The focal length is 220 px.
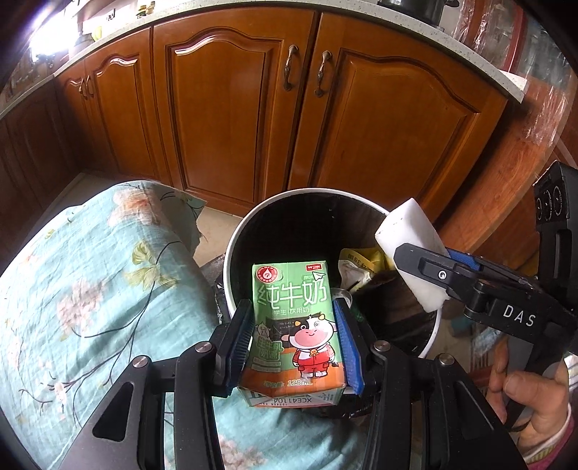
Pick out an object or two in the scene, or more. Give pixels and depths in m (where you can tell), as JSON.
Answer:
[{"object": "trash bin", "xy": [231, 253], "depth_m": 0.184}, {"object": "green milk carton", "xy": [294, 318], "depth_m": 0.104}, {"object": "floral cloth", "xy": [90, 288]}]

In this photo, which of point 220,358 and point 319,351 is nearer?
point 220,358

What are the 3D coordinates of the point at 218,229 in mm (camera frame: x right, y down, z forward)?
(-281, -50, 874)

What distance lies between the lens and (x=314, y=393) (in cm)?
8.1

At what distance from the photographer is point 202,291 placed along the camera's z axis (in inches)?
8.33

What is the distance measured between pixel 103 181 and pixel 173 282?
4.108 ft

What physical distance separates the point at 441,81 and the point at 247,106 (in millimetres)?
469

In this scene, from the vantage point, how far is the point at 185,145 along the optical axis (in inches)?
25.67

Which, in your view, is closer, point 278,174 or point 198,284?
point 198,284

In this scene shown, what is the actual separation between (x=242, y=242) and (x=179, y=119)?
0.60 metres

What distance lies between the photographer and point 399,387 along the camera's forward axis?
0.171 feet

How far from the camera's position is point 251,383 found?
0.276ft

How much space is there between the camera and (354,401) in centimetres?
15.5

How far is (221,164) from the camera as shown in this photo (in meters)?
0.69

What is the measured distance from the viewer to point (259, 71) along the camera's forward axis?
0.42 metres

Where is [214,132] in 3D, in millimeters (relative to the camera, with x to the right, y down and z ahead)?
(-223, -322, 591)

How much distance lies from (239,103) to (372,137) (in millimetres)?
342

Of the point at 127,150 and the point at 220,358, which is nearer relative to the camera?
the point at 220,358
